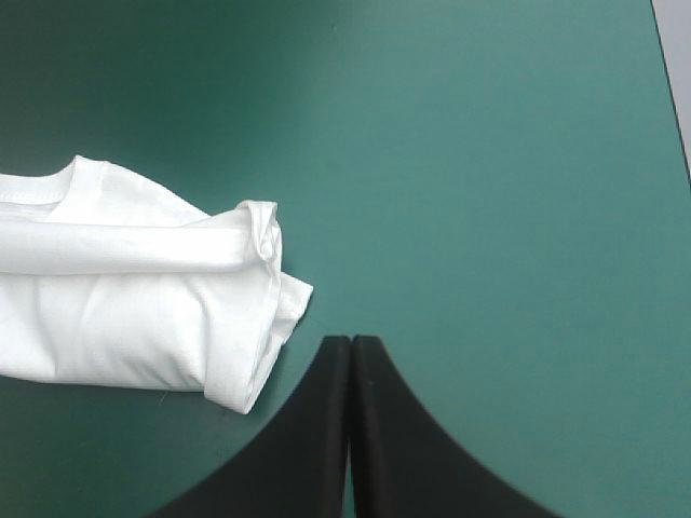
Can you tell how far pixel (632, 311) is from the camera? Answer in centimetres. 39.2 centimetres.
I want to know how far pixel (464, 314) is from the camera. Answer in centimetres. 39.0 centimetres.
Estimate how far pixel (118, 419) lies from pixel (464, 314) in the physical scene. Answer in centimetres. 25.0 centimetres.
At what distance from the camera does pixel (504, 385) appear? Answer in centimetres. 37.0 centimetres.
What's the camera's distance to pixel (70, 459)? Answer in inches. 13.8 inches.
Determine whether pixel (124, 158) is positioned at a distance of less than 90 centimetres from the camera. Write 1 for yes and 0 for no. 1
